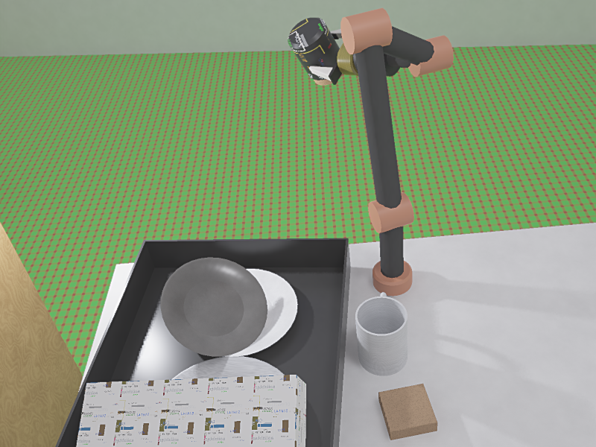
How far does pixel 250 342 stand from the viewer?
3.623 ft

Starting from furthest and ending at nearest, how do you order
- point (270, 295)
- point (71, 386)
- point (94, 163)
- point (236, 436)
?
point (94, 163)
point (71, 386)
point (270, 295)
point (236, 436)

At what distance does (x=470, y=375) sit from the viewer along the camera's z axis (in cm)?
102.8

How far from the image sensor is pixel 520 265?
47.14 inches

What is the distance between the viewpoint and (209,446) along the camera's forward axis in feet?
2.69

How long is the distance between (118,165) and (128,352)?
1.94m

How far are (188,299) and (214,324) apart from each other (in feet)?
0.21

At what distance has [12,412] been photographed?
124.7 cm

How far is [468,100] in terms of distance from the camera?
9.925ft

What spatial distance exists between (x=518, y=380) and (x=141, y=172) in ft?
7.17

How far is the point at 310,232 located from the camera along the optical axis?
7.997 ft

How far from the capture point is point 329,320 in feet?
3.75

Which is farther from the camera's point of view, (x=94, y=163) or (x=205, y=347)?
(x=94, y=163)

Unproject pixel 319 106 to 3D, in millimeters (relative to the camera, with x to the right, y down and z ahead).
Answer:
(107, -568, 3135)

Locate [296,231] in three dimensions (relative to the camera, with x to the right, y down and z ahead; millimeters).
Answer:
(-4, 30, 2449)

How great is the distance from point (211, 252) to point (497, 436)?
61.1 cm

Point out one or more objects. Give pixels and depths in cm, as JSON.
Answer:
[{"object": "box", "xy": [407, 411], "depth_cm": 96.3}, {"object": "plate", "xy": [214, 307], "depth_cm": 113.3}]
